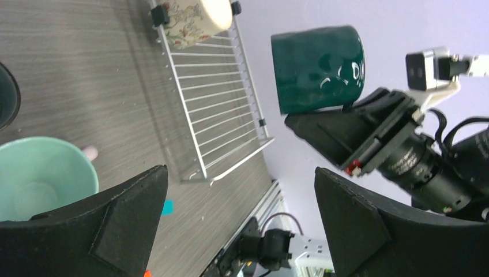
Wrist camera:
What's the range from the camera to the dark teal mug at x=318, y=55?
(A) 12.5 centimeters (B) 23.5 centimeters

B

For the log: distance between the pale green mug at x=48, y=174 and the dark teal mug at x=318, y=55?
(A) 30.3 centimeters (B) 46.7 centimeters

A

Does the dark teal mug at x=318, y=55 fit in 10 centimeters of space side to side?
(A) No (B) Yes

B

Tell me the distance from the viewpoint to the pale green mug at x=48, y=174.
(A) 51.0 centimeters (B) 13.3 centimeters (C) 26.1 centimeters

C

